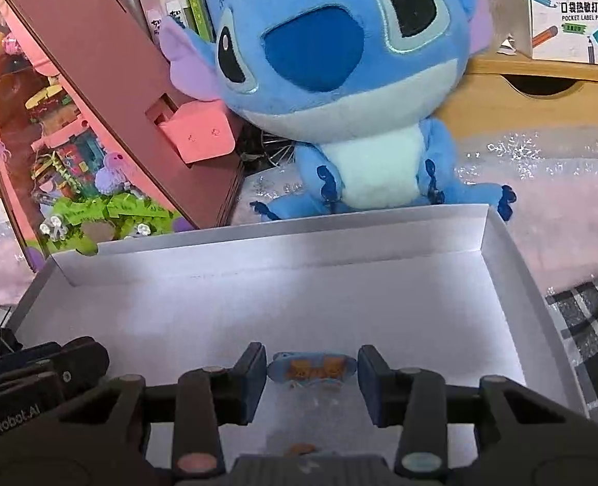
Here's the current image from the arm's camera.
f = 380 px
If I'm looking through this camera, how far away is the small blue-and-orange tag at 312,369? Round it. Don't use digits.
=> sixteen centimetres
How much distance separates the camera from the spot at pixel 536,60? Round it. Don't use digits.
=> twenty-four centimetres
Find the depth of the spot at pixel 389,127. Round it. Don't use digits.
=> nineteen centimetres
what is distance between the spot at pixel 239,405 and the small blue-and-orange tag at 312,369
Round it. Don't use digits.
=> seven centimetres
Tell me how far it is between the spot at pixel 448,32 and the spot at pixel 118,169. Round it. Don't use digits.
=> twenty centimetres
